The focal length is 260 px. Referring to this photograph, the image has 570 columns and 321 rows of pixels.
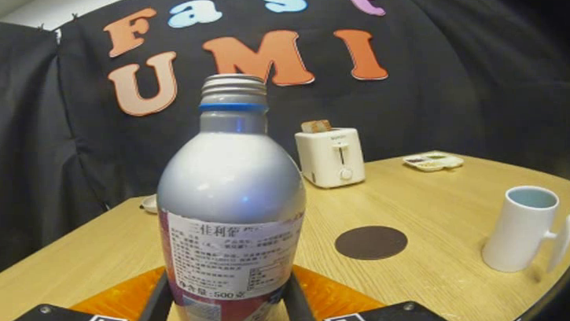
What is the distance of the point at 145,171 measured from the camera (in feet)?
3.170

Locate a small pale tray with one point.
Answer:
(432, 160)

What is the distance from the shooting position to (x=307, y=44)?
3.055ft

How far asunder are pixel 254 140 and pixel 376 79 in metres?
1.020

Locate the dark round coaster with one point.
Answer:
(371, 241)

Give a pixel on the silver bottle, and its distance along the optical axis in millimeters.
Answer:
(229,218), 88 millimeters

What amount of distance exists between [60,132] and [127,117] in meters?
0.334

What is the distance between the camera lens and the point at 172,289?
10.6 centimetres

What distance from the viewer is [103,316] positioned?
0.058 m

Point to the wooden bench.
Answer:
[442,264]

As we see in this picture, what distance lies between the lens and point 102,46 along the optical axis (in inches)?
33.57

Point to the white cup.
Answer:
(524, 229)

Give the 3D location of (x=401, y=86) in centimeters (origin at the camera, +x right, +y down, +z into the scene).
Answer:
(50.7, -35.4, 97.0)

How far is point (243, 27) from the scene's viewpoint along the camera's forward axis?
90.3cm

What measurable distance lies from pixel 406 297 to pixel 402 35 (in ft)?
3.781

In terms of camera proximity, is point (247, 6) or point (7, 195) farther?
point (247, 6)

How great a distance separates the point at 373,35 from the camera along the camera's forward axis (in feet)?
3.062

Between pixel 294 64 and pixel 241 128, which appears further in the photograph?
pixel 294 64

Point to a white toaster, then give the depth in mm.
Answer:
(330, 157), 622 mm

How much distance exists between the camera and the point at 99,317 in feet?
0.186

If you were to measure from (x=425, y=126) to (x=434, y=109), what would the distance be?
0.100 metres

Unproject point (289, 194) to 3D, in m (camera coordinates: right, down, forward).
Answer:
(0.002, 0.015, 0.101)

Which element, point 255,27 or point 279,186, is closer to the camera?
point 279,186
